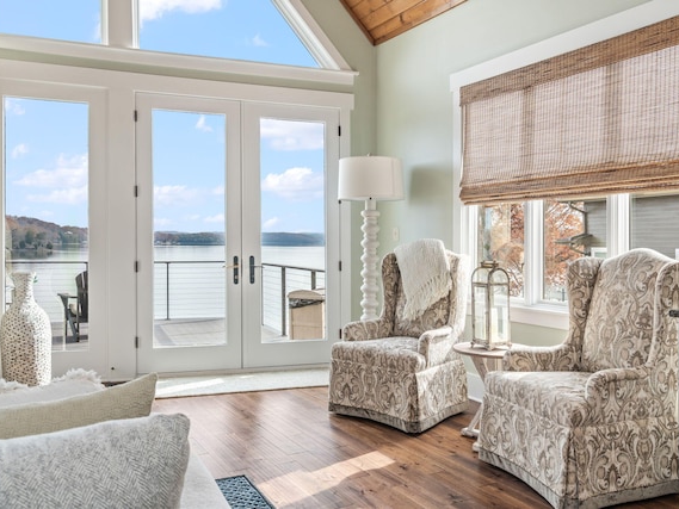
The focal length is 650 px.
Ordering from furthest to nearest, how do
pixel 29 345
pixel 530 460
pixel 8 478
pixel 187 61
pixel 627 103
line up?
pixel 187 61 → pixel 29 345 → pixel 627 103 → pixel 530 460 → pixel 8 478

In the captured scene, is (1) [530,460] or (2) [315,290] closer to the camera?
(1) [530,460]

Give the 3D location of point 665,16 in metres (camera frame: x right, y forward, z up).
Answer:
(1.59, 3.17, 1.17)

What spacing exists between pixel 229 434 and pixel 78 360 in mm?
1833

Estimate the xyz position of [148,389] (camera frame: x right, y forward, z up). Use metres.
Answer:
(-0.32, 1.11, -0.23)

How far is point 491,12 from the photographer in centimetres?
439

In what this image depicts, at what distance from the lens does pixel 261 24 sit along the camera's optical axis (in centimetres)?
552

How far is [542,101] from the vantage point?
155 inches

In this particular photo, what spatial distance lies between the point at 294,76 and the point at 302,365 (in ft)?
8.08

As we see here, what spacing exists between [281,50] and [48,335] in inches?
116

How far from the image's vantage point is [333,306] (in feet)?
18.8

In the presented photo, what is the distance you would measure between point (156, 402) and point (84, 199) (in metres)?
1.67

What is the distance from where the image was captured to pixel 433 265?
4190mm

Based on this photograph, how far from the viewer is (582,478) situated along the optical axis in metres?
2.59

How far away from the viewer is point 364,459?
10.8ft

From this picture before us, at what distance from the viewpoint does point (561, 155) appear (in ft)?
12.4

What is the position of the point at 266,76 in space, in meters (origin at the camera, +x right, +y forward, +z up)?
(-0.61, 5.46, 1.48)

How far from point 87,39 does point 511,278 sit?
362 cm

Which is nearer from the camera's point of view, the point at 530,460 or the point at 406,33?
the point at 530,460

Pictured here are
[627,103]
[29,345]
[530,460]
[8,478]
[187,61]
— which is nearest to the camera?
[8,478]

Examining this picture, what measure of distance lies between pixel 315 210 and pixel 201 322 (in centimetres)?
135

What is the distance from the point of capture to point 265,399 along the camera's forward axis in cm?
454
